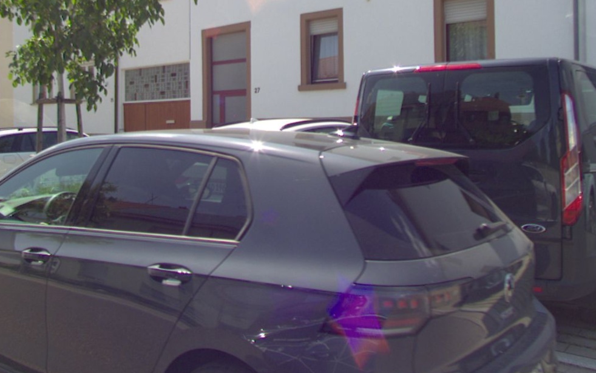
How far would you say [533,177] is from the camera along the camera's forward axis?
186 centimetres

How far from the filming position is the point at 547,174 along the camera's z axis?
1.86 meters

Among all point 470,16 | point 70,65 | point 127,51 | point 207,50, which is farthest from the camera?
point 207,50

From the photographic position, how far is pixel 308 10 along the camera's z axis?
1416cm

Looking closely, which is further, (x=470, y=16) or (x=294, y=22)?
(x=294, y=22)

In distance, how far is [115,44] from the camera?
9.44m

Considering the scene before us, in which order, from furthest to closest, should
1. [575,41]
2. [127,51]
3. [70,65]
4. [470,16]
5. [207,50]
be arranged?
[207,50] → [470,16] → [575,41] → [127,51] → [70,65]

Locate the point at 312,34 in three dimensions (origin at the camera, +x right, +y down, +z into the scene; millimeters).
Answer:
(330, -3522, 14314)

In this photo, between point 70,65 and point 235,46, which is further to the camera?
point 235,46

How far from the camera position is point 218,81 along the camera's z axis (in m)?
16.7

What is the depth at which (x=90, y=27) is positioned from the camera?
348 inches

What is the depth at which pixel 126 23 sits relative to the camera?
8.23 metres

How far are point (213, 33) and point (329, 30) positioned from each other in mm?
3650

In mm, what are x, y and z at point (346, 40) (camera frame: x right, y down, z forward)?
(1084, -3197, 13590)

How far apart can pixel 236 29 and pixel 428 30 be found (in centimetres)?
532

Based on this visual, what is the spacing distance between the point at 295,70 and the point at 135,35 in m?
5.45

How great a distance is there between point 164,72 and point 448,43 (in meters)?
8.76

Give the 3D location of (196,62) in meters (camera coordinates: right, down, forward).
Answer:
(-2.83, -3.34, 16.50)

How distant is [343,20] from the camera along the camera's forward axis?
1358 cm

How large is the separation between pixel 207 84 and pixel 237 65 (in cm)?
110

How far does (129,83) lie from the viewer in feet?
60.8

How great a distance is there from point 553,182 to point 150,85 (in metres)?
17.1
